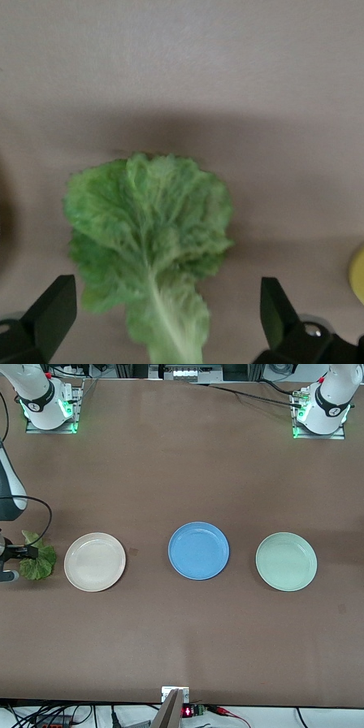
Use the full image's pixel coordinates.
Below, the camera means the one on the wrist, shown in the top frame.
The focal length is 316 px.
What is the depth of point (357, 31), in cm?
20.1
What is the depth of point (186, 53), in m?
0.202
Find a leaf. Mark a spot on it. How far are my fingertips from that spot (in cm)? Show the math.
Where the fingertips would meet: at (171, 284), depth: about 16.4 cm
Leaf: at (147, 222), depth: about 21.3 cm
Forward = object depth - fingertip depth = 21.3 - 16.4 = 4.9 cm
Right of the fingertips: about -1.9 cm
Down from the fingertips: about -2.5 cm
Distance = sqrt(forward^2 + right^2 + down^2) = sqrt(4.9^2 + (-1.9)^2 + (-2.5)^2) = 5.8 cm
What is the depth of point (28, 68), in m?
0.200
